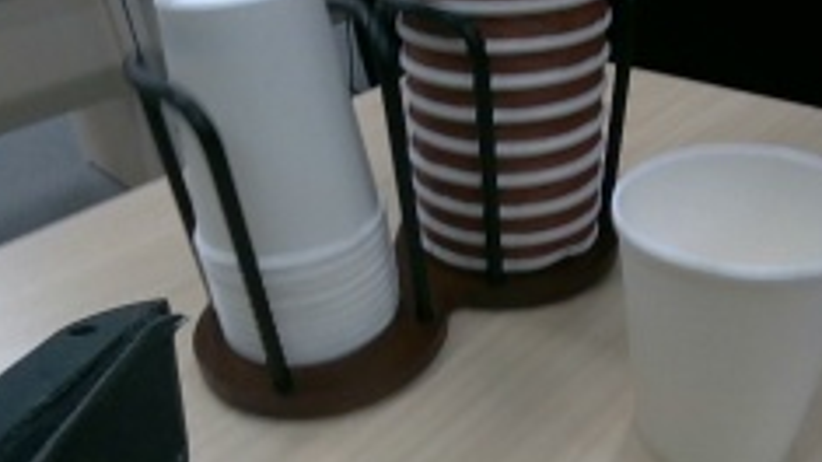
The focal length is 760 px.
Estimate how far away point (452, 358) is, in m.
0.310
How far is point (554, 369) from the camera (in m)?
0.300
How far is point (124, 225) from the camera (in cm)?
42.5
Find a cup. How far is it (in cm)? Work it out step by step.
Pixel: (750, 222)
Endpoints: (646, 443), (782, 147)
Size in the image = √((782 − 646)² + (443 − 147)²) = 326 px
Physical size ≈ 10.7 cm
Depth = focal length × physical size ÷ size in the image = 760 × 10.7 ÷ 326 = 24.9 cm
